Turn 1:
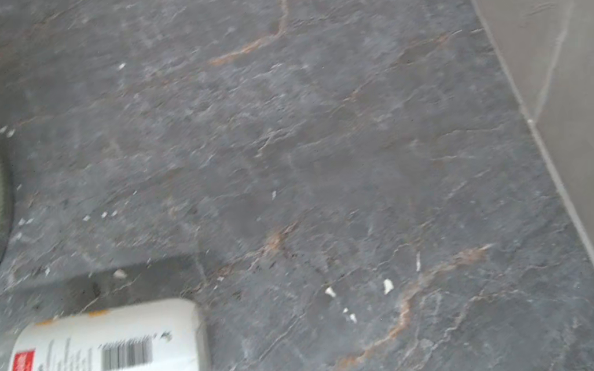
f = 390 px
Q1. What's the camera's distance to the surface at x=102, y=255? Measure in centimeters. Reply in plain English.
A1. Depth: 27.6 centimetres.

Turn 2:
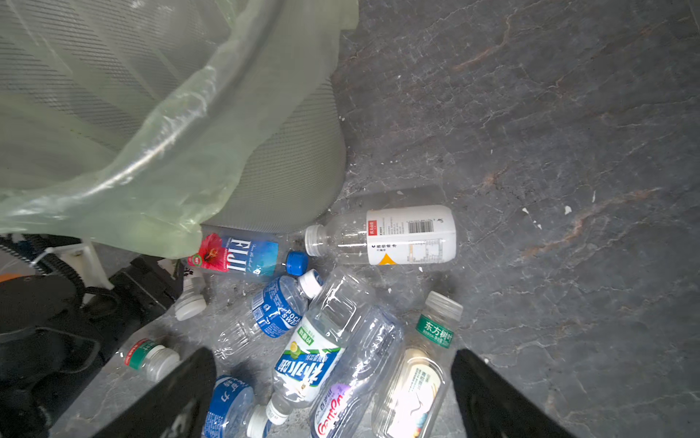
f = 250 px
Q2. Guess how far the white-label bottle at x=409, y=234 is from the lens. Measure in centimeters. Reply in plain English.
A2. The white-label bottle at x=409, y=234 sits about 28.3 centimetres away.

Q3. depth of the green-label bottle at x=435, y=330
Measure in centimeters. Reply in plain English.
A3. Depth: 29.1 centimetres.

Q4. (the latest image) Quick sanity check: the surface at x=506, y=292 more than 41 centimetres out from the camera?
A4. no

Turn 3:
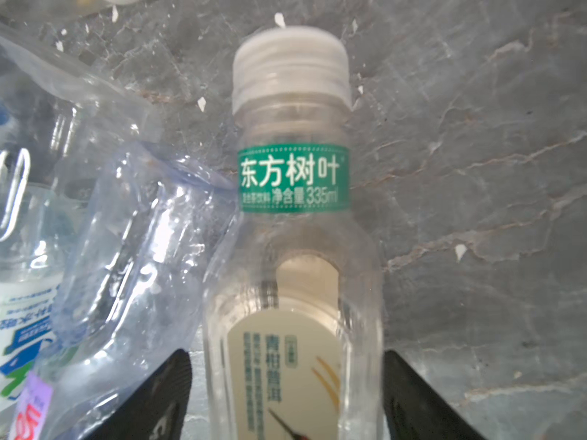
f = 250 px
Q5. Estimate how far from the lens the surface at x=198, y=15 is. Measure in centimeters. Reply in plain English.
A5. That's 11.5 centimetres.

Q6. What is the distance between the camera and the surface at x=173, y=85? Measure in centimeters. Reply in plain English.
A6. Roughly 12.1 centimetres from the viewpoint.

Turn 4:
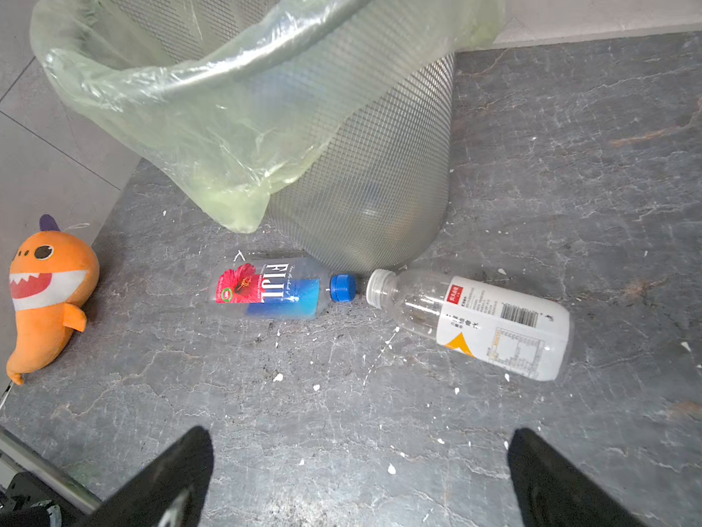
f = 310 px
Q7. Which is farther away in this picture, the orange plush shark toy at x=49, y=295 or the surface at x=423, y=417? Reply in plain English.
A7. Looks like the orange plush shark toy at x=49, y=295.

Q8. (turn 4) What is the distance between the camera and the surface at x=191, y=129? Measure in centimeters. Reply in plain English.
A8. 15.4 centimetres or so.

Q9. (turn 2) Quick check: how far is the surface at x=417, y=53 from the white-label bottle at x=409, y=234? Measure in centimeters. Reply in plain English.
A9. About 28.6 centimetres, straight-line.

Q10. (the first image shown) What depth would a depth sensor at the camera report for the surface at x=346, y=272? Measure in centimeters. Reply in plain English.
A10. Approximately 31.4 centimetres.

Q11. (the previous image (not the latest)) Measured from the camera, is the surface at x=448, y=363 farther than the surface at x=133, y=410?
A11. yes

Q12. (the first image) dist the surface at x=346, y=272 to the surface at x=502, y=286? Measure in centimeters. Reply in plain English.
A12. I'd say 13.3 centimetres.

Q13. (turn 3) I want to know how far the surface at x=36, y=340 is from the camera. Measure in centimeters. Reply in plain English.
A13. The surface at x=36, y=340 sits about 10.3 centimetres away.

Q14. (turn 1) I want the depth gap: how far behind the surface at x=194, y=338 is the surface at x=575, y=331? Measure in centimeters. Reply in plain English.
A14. Estimated 12.8 centimetres.

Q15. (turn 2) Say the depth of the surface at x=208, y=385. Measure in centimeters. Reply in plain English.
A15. Somewhere near 9.0 centimetres.

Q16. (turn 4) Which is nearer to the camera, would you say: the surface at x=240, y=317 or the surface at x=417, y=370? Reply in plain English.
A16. That's the surface at x=417, y=370.

